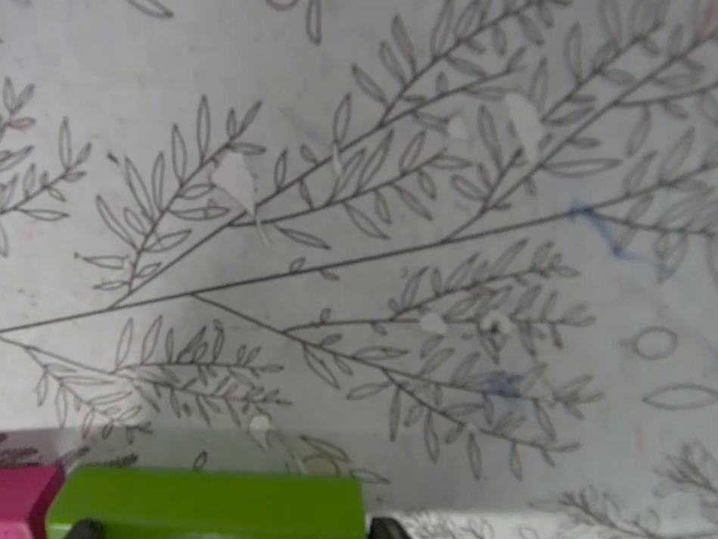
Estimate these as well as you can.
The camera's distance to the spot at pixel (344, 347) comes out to 10 cm.
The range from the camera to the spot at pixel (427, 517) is 11 cm.
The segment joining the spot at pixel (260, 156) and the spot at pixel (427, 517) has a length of 8 cm.
